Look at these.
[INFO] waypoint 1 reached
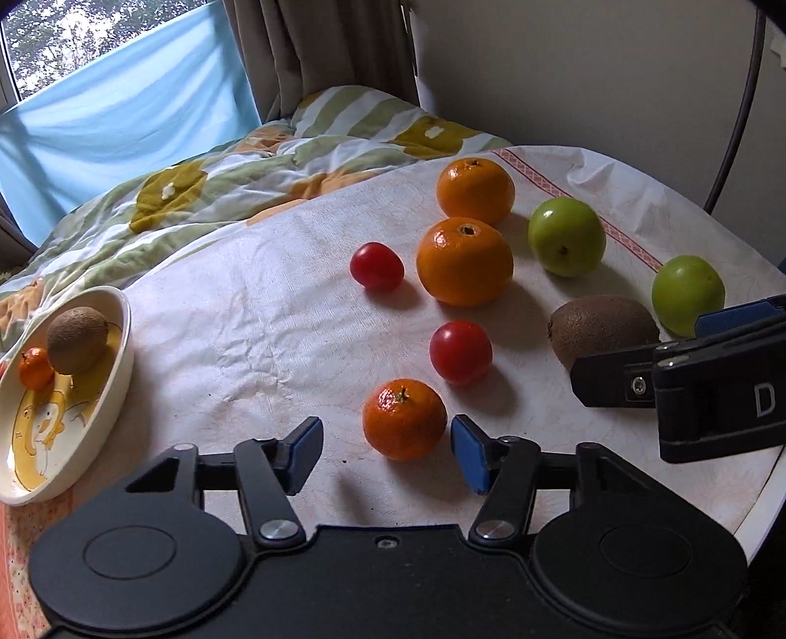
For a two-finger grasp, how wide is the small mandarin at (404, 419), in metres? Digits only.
0.033
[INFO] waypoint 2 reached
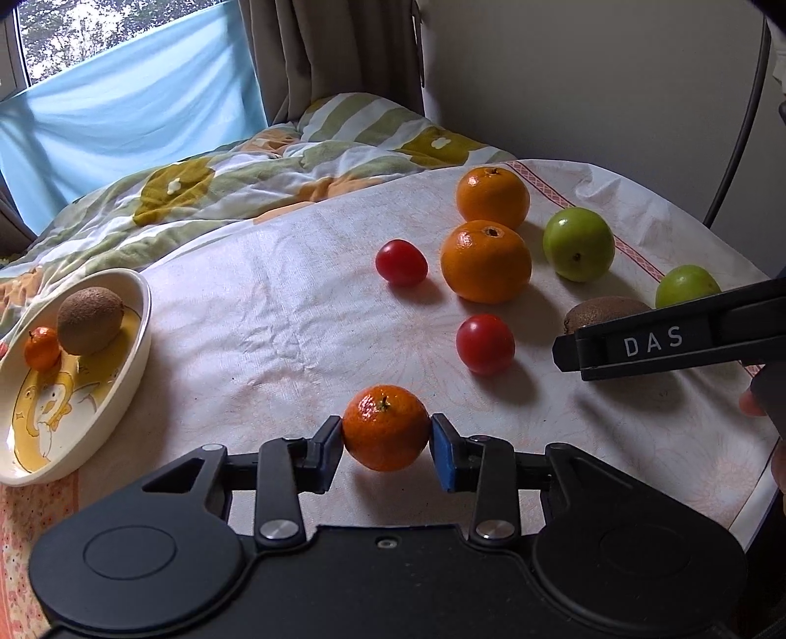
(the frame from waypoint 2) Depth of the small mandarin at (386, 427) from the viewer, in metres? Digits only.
0.133
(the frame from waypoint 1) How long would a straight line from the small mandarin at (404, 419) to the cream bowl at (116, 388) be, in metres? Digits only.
0.179
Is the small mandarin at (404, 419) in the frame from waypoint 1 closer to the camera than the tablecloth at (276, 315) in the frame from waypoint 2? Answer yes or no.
Yes.
